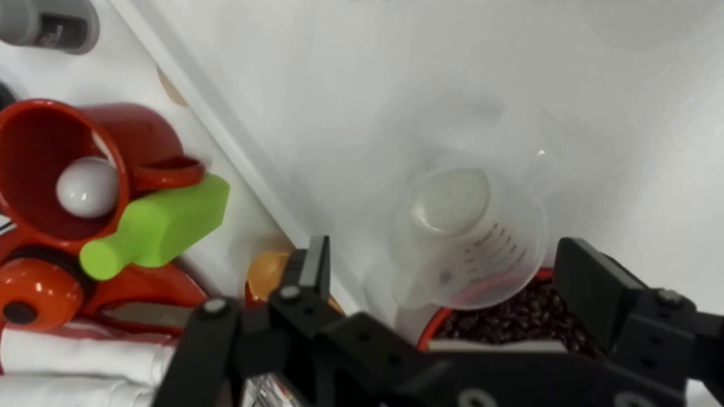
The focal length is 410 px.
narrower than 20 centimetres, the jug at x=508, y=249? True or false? True
